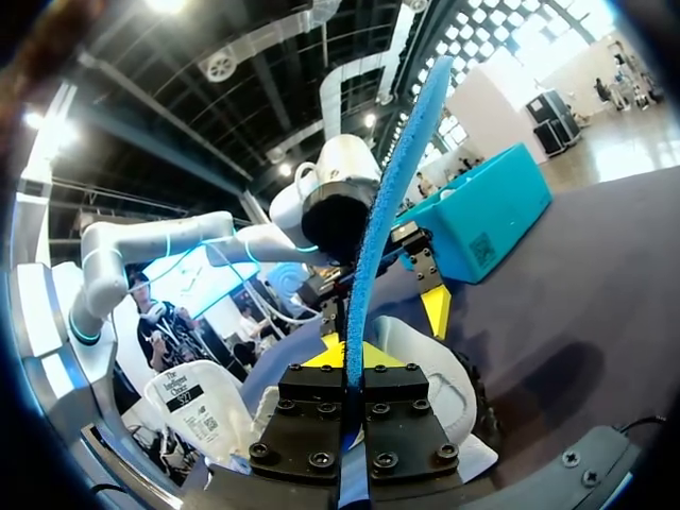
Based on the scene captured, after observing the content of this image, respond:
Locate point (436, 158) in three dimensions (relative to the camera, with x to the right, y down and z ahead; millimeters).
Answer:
(2622, -3315, 6368)

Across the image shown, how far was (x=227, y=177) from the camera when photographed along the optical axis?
18.417 ft

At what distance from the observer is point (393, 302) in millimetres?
496

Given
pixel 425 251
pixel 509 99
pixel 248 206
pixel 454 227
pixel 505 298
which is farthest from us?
pixel 248 206

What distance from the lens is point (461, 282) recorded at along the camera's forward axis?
1.178ft

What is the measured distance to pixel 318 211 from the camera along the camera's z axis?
20.2 centimetres

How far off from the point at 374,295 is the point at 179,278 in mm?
1824

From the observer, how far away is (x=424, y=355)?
111mm

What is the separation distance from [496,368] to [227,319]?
13.116ft

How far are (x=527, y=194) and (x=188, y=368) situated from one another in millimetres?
538

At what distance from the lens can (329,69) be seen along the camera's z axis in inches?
156.21

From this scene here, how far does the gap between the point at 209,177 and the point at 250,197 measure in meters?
1.789

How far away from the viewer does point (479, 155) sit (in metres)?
4.966

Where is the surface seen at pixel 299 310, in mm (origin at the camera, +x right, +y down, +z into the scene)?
(-795, 703, 3064)

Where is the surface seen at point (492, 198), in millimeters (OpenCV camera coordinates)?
(226, -104, 309)

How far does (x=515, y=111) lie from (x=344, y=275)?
5.800 metres

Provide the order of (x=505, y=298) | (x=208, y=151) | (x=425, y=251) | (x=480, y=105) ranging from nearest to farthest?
(x=425, y=251)
(x=505, y=298)
(x=480, y=105)
(x=208, y=151)

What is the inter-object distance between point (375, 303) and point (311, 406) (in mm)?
516

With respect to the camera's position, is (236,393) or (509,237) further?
(509,237)

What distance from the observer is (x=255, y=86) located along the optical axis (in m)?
3.506

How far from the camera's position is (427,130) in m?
0.057

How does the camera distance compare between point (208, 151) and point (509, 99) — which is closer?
point (509, 99)

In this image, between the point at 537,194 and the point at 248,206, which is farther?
the point at 248,206
